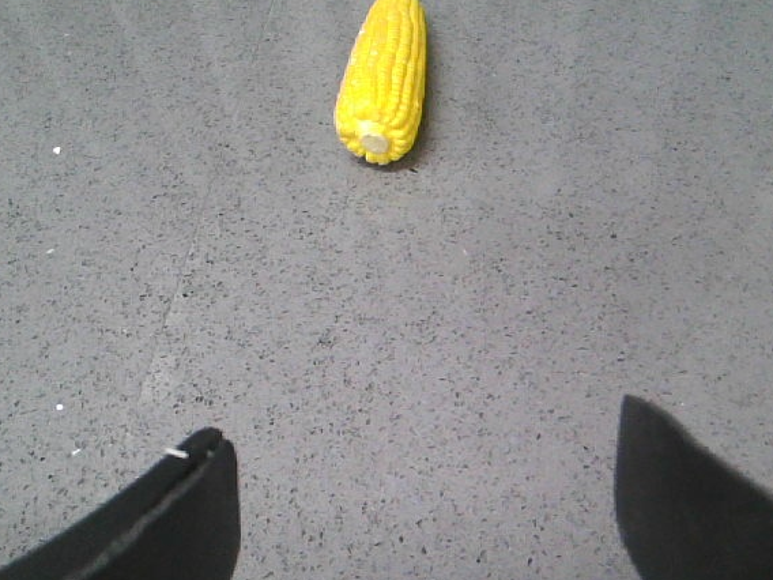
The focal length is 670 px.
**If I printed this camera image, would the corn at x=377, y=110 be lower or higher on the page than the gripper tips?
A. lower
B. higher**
B

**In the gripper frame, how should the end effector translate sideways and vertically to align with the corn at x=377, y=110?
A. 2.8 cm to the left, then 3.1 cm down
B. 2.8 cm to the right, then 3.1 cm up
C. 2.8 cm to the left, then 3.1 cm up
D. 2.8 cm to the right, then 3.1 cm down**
C

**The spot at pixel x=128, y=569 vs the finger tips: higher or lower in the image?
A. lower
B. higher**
A

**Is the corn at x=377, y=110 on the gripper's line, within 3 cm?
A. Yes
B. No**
B

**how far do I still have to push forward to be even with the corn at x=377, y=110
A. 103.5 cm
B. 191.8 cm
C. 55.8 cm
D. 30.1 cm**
D

